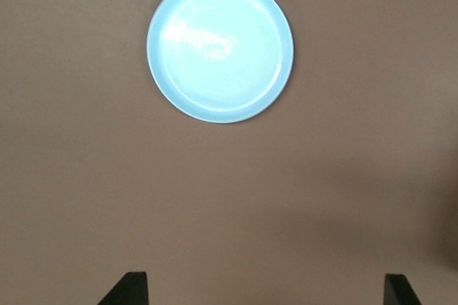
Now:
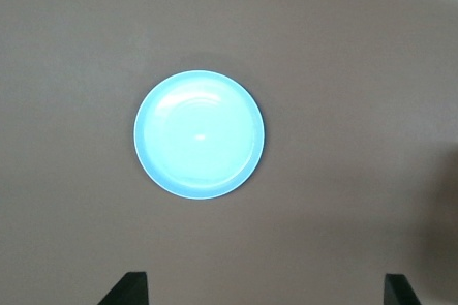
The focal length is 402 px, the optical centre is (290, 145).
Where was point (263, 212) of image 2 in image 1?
[278, 147]
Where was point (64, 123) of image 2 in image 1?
[71, 17]
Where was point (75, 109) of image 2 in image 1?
[85, 2]
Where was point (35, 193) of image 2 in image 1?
[32, 92]
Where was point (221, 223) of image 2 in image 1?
[232, 153]
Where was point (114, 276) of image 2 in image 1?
[109, 194]
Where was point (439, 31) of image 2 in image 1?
out of view
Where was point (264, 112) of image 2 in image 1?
[294, 35]
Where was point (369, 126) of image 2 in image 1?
[409, 69]
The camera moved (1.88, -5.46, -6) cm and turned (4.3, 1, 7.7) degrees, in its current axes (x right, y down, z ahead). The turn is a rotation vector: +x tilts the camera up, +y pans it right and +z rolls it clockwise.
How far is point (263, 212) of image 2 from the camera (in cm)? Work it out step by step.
Match in image 1: (278, 147)
Lens distortion: small
Corrected for the turn = (278, 147) rotated by (-4.3, -1, -7.7) degrees = (273, 179)
Parallax in y = 179 - 212 = -33 px
Pixels from centre = 179 - 145 = 34 px
Depth = (focal length * move down - pixels from centre * move ahead) / parallax = (402 * (-5.46) - 34 * (-6)) / (-33) = (-2194.92 - (-204)) / (-33) = -1990.92 / (-33) = 60.3 cm
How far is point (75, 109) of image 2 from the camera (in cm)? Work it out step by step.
Match in image 1: (85, 2)
Lens distortion: small
Corrected for the turn = (85, 2) rotated by (-4.3, -1, -7.7) degrees = (65, 62)
Parallax in y = 62 - 109 = -47 px
Pixels from centre = 62 - 145 = -83 px
Depth = (focal length * move down - pixels from centre * move ahead) / parallax = (402 * (-5.46) - (-83) * (-6)) / (-47) = (-2194.92 - 498) / (-47) = -2692.92 / (-47) = 57.3 cm
